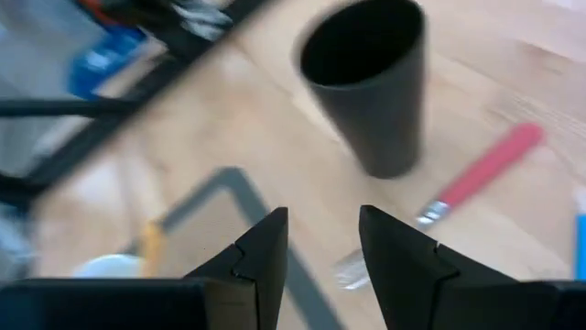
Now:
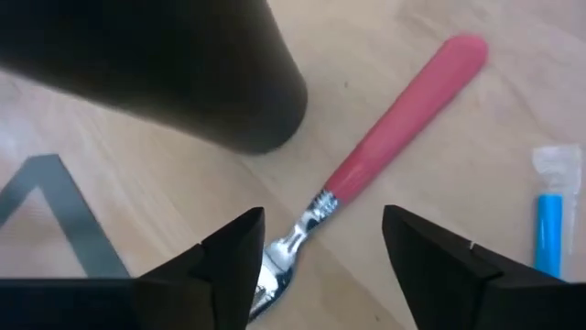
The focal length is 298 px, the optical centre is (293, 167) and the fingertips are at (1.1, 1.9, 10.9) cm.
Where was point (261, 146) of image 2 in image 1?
[390, 172]
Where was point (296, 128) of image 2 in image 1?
[409, 166]
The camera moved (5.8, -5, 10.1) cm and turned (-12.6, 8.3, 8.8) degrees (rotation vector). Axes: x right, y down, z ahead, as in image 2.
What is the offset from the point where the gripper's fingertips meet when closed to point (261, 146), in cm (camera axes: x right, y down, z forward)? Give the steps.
Same point in image 1: (390, 172)
Lens distortion: small
Corrected for the turn = (390, 172) rotated by (12.6, -8.3, -8.8) degrees = (341, 95)
Parallax in x = 341 - 261 = 80 px
Pixels from centre = 341 - 293 = 48 px
Depth = (focal length * move right - pixels from centre * move ahead) / parallax = (298 * 5.8 - 48 * 10.1) / 80 = (1728.4 - 484.8) / 80 = 1243.6 / 80 = 15.5 cm
Right of the camera = (x - centre x) * depth / focal length = (261 - 293) * 15.5 / 298 = -1.7 cm
Down from the camera = (y - centre y) * depth / focal length = (146 - 167) * 15.5 / 298 = -1.1 cm
From the fingertips = (right, down, depth) - fingertips = (-1.7, -1.1, 15.5) - (1.1, 1.9, 10.9) = (-2.8, -3.0, 4.6) cm
Is that point where the fingertips would close? no
